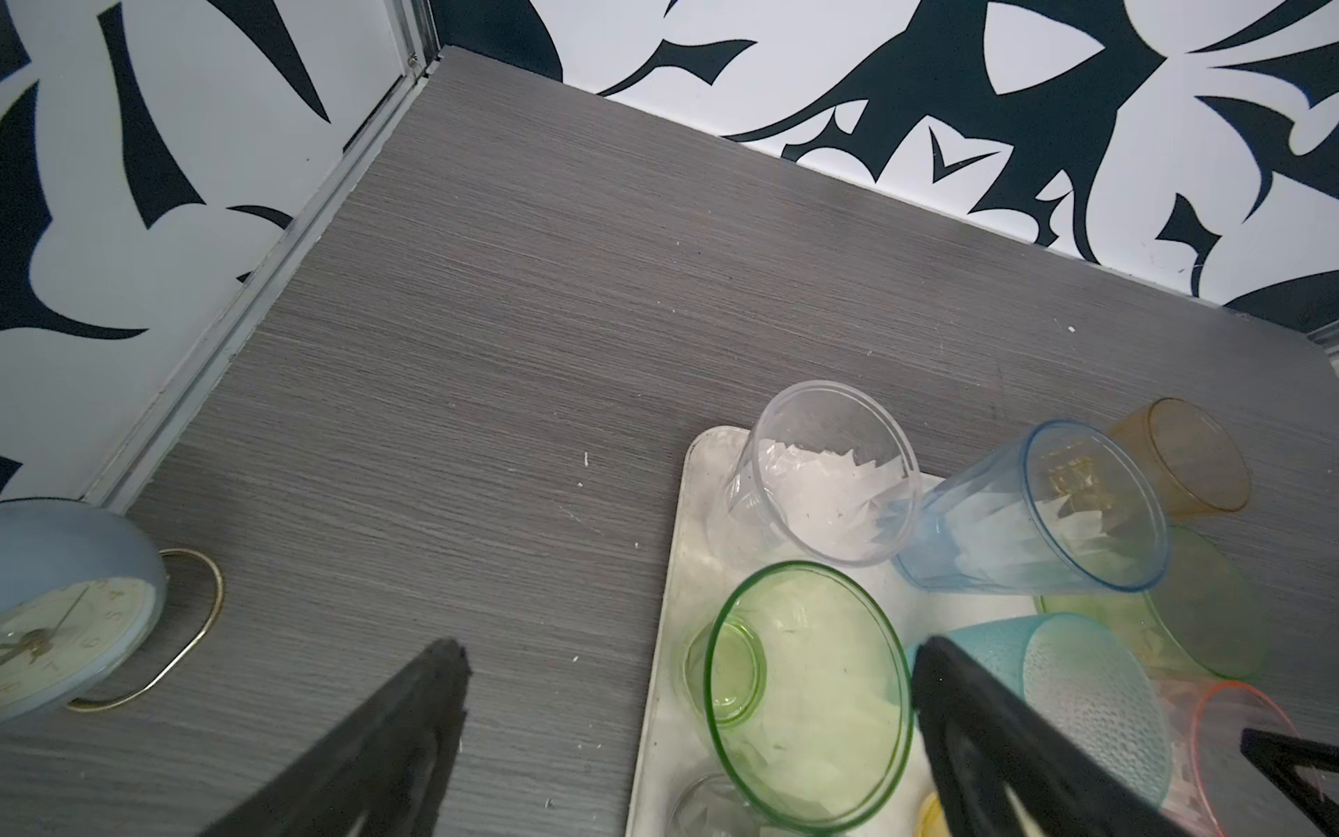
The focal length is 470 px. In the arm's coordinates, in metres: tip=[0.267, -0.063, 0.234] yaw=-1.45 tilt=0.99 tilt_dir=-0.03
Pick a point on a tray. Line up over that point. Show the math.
Tray: at (676, 757)
Spot straight below the gripper: (602, 674)
Offset right in the picture ≈ 0.046 m
Offset up in the picture ≈ -0.039 m
Picture right, in the arm's axes = (cos(yaw), sin(yaw)) = (cos(-1.45), sin(-1.45)) = (0.121, -0.993)
Picture up, in the arm's axes = (-sin(yaw), cos(yaw)) = (0.993, 0.121)
Move = offset right × picture right + offset up × picture up = 0.046 × (0.121, -0.993) + (-0.039) × (0.993, 0.121) = (-0.033, -0.050) m
New position = tip + move = (0.267, -0.063) + (-0.033, -0.050) = (0.234, -0.113) m
Length of the move = √((-0.033)² + (-0.050)²) = 0.060 m
Lined up before moving (within 0.02 m)? 0.060 ≥ 0.02, so no
